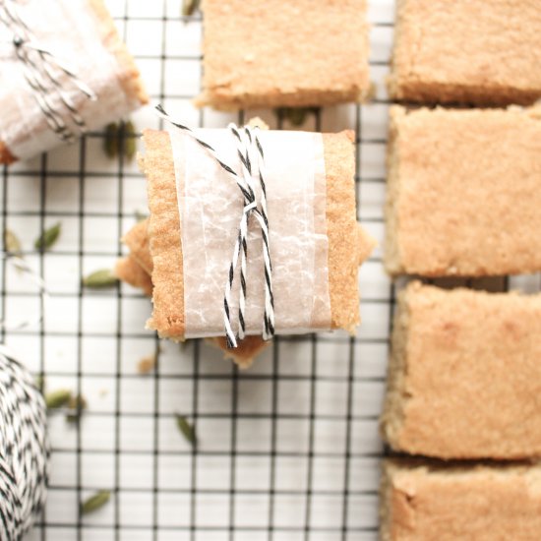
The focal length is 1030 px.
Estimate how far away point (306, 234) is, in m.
0.28
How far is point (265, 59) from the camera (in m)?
0.32
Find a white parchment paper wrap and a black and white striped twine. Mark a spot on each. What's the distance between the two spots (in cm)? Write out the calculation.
White parchment paper wrap: pixel (285, 232), depth ≈ 28.4 cm
Black and white striped twine: pixel (250, 208), depth ≈ 27.7 cm
Offset in the image plane ≈ 1.1 cm
Depth offset = 28.4 − 27.7 = 0.7 cm
Total distance = √(offset in the image plane² + depth offset²) = √(1.1² + 0.7²) = 1.3 cm
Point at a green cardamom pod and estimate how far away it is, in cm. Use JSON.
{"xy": [129, 140], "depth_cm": 33.8}
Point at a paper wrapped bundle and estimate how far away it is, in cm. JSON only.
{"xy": [215, 229], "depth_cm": 28.2}
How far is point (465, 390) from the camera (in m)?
0.32
